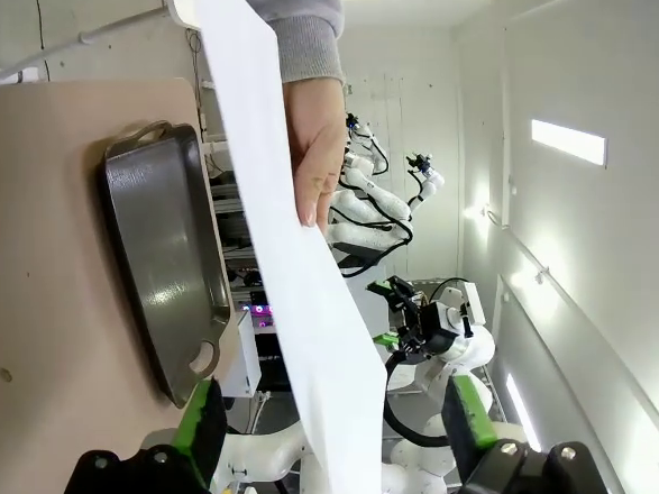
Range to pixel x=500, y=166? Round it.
153 in
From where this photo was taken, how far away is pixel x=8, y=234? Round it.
11 in
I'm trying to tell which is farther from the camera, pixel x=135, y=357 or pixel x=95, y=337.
pixel x=135, y=357
